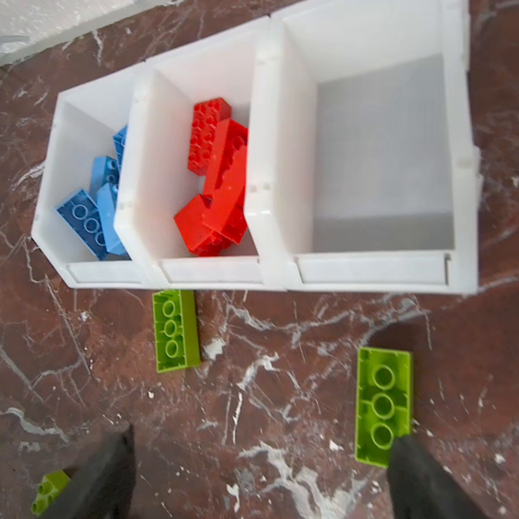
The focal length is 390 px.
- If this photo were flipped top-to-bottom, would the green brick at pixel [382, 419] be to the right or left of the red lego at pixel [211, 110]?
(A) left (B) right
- (B) right
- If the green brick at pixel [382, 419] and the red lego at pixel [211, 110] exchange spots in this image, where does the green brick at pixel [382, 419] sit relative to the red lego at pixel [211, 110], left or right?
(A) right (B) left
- (B) left
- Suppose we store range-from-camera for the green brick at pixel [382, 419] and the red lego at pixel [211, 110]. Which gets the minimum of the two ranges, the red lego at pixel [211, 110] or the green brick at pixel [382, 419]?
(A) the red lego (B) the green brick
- (B) the green brick
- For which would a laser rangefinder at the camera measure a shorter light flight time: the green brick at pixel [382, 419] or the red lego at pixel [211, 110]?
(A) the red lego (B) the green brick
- (B) the green brick
